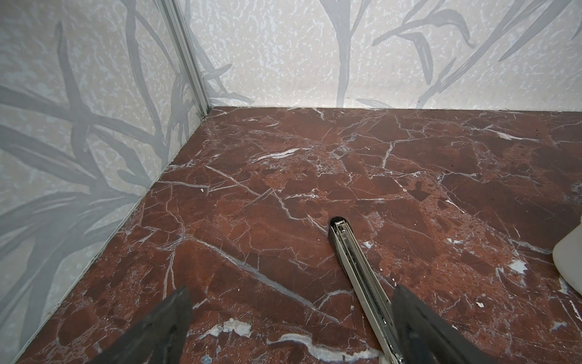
Between the spot at 100,19 and the spot at 94,284, the lens is nearest to the spot at 94,284.
Between the spot at 529,107 and the spot at 517,325, the lens is nearest to the spot at 517,325.
Between the spot at 166,80 and the spot at 109,265, the lens is nearest to the spot at 109,265.
The picture puts the spot at 332,277 at a depth of 25cm.
